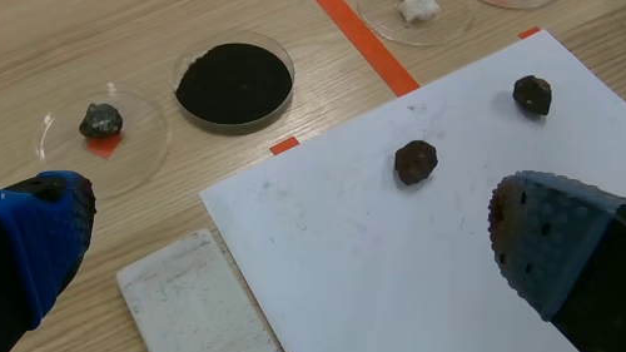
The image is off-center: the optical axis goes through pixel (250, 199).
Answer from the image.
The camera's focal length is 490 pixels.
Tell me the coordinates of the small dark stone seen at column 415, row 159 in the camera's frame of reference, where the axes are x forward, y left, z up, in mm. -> 309, -103, 25
